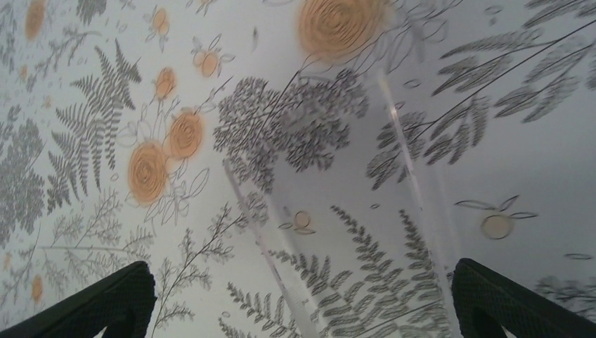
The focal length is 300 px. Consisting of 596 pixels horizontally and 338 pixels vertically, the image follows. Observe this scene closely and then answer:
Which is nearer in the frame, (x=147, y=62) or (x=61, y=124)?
(x=147, y=62)

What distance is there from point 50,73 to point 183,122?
18.8 centimetres

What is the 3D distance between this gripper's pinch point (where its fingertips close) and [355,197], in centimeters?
4.2

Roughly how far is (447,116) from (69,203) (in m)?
0.273

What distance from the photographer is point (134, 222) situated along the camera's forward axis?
19.5cm

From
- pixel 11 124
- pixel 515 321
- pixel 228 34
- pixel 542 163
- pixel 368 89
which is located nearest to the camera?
pixel 515 321

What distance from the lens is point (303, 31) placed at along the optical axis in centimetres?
14.0

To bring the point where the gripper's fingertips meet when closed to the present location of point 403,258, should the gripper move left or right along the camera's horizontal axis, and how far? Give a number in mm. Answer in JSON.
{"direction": "right", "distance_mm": 37}

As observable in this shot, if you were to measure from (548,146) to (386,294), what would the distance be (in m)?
0.074

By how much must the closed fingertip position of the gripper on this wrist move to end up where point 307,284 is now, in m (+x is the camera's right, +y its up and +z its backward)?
(0.002, -0.015, -0.037)

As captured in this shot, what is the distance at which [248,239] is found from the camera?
5.88 inches

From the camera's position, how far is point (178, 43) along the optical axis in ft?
0.603

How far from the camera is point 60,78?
0.256 metres

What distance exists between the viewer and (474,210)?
103 millimetres

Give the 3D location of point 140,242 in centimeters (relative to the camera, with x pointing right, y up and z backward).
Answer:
(-10.1, -4.5, -19.1)

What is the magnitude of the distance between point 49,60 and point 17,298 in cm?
21.7

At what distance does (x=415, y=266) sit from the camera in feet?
0.365

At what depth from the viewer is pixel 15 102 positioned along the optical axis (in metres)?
0.302

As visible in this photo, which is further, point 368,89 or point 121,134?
point 121,134

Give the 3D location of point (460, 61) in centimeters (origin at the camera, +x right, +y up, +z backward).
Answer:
(5.8, 3.9, -10.7)

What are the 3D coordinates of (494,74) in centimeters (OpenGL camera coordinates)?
(6.7, 3.3, -10.2)

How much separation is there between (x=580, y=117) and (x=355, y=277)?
0.091 m

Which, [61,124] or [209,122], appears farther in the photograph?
[61,124]

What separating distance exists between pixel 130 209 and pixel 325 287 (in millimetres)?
143

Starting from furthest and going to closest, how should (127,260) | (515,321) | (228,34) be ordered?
(127,260), (228,34), (515,321)

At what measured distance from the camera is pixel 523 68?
98 mm

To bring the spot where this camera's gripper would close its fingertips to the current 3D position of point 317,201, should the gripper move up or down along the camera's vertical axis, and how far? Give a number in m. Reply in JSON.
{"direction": "up", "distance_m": 0.021}
